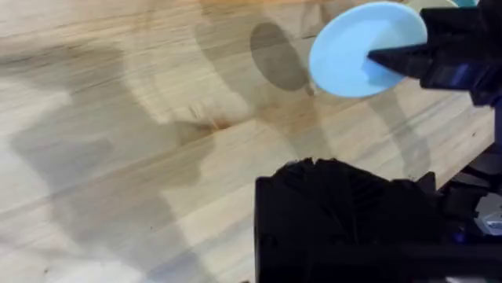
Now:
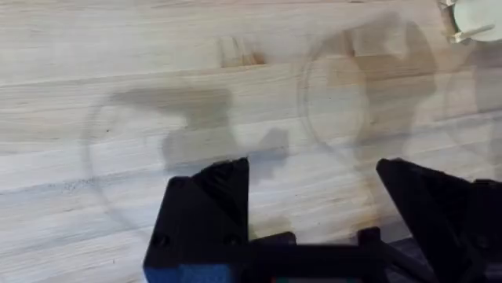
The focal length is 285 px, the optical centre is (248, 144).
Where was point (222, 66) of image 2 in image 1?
[181, 144]
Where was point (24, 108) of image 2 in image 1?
out of view
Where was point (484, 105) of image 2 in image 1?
[414, 111]
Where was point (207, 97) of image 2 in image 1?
[171, 184]
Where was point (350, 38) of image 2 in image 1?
[307, 79]
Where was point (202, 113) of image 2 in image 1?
[169, 205]
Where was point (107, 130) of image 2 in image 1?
[48, 271]
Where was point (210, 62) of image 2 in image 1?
[167, 143]
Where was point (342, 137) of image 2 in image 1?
hidden
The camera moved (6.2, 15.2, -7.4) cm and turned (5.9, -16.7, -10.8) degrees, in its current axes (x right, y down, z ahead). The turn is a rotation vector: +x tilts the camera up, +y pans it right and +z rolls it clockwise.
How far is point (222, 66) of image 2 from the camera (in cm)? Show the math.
Match in image 1: (181, 144)
Lens distortion: small
Corrected for the turn = (181, 144) rotated by (-5.9, 16.7, 10.8) degrees = (263, 169)
Shift in y = 169 - 66 = 103 px
Pixels from centre = 169 - 144 = 25 px
Depth = (focal length * move down - pixels from centre * move ahead) / shift = (285 * 15.2 - 25 * (-7.4)) / 103 = (4332 - (-185)) / 103 = 4517 / 103 = 43.9 cm
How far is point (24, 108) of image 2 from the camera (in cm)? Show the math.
Match in image 1: out of view, so can't triangulate
Depth by eye ≈ 38.5 cm
